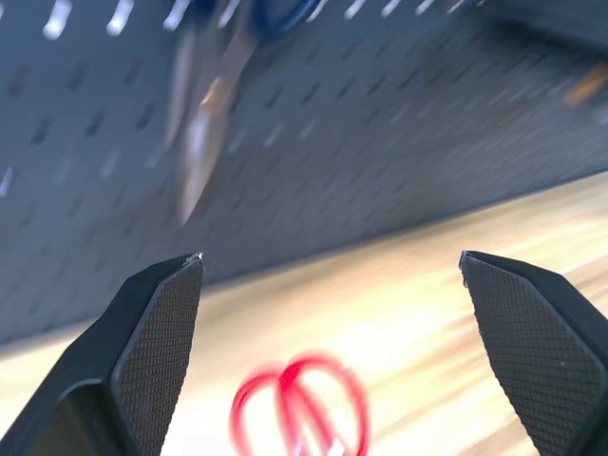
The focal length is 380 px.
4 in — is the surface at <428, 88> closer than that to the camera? no
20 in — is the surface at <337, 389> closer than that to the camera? yes
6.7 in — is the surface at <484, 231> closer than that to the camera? no
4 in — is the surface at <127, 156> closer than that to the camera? no
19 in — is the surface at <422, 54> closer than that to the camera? yes
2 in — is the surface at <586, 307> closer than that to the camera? no
